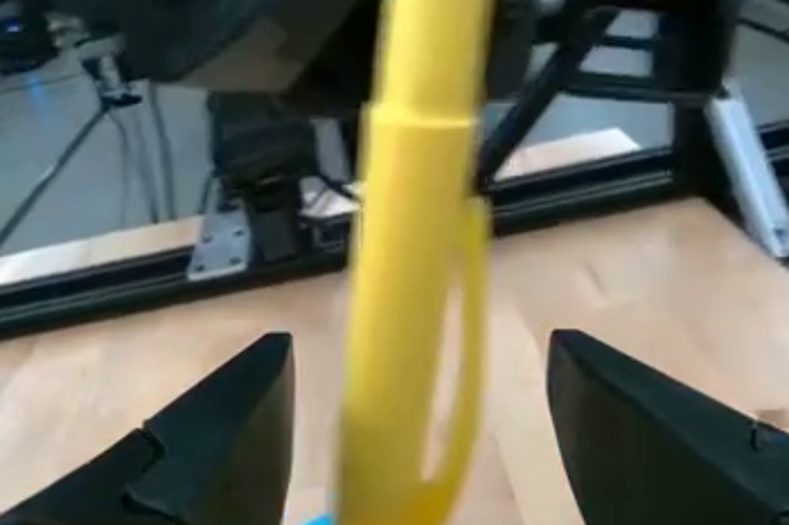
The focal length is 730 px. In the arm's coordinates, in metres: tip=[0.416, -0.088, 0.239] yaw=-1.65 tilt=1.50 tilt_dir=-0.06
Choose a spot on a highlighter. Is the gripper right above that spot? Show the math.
Highlighter: at (422, 199)
Going straight down, the gripper lands at: (415, 355)
Gap right in the image ≈ 0.005 m
Gap up in the image ≈ -0.021 m (as if seen from straight overhead; perspective puts the point's pixel above the landing spot)
Image right, in the arm's axes = (cos(yaw), sin(yaw)) = (cos(-1.65), sin(-1.65)) = (-0.079, -0.997)
Image up, in the arm's axes = (-sin(yaw), cos(yaw)) = (0.997, -0.079)
Move = gap right · image right + gap up · image up = 0.005 · (-0.079, -0.997) + (-0.021) · (0.997, -0.079) = (-0.021, -0.003) m
Target = tip + move = (0.416, -0.088) + (-0.021, -0.003) = (0.395, -0.091) m
Length of the move = √((-0.021)² + (-0.003)²) = 0.021 m
Lined up (within 0.02 m)? 0.021 ≥ 0.02, so no
